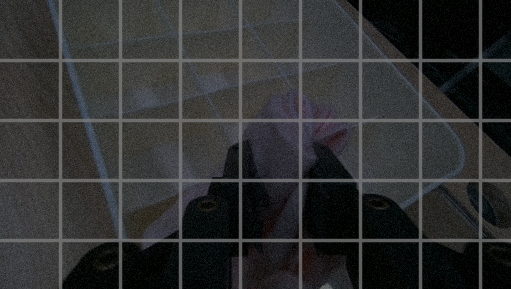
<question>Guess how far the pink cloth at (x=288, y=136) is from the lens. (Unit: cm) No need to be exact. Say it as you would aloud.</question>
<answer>Eight centimetres</answer>
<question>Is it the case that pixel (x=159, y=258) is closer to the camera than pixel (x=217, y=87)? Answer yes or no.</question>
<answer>Yes</answer>
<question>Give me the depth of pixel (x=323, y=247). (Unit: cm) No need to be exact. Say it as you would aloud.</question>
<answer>Seven centimetres</answer>
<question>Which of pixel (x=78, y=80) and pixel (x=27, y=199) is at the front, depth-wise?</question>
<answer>Pixel (x=78, y=80)</answer>
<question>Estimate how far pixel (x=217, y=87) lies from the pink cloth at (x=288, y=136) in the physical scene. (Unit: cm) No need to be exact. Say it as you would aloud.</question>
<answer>Seventeen centimetres</answer>
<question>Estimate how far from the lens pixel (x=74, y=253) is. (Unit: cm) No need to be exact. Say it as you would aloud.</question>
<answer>Fifteen centimetres</answer>
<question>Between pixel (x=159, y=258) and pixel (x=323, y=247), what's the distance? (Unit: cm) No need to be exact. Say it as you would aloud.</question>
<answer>Four centimetres</answer>
